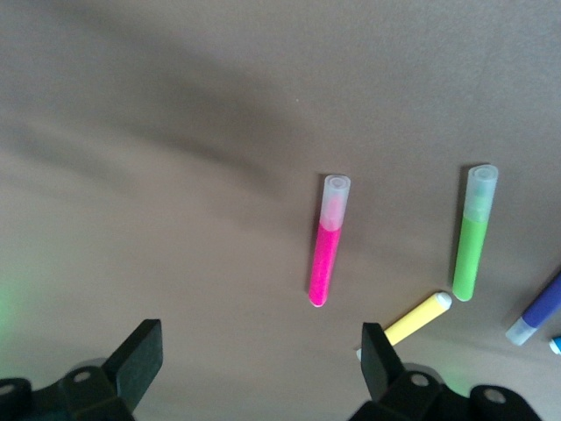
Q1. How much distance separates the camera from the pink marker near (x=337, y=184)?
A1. Approximately 20 centimeters.

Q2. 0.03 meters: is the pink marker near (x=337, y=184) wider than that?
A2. no

